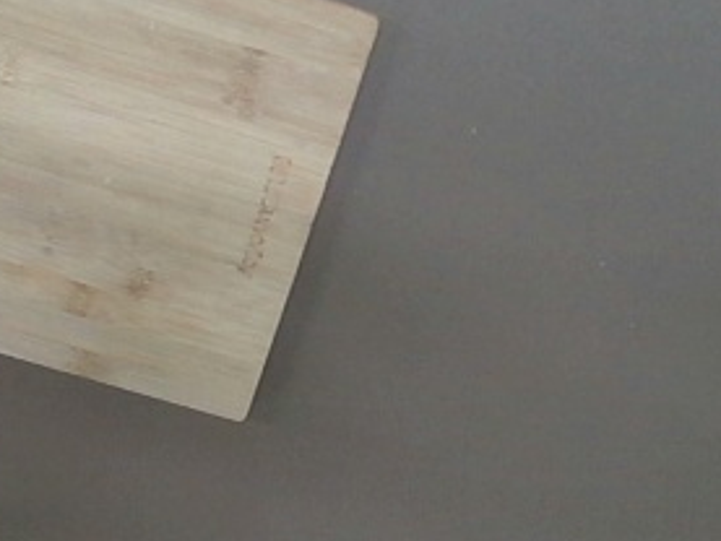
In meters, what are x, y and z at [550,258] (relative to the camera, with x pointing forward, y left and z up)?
(0.586, -0.104, 0.006)

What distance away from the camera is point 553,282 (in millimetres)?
590

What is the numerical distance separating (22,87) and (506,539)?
1.282ft

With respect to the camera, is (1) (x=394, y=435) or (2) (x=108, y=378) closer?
(2) (x=108, y=378)

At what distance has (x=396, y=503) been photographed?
2.025 feet

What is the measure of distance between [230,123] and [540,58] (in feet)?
0.552

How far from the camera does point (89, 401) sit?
0.577 metres

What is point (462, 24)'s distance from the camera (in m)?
0.545

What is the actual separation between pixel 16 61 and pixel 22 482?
0.825 feet

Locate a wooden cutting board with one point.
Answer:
(81, 170)

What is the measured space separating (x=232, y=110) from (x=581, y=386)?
0.259m

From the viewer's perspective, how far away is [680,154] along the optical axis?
22.76 inches

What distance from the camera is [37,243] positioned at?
0.538 meters

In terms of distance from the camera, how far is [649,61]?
0.562m

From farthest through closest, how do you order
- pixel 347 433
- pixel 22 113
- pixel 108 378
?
1. pixel 347 433
2. pixel 108 378
3. pixel 22 113

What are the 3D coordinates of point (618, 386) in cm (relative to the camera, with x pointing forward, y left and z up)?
(61.1, -14.7, -6.8)

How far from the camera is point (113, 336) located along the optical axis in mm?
557

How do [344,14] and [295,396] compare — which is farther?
[295,396]
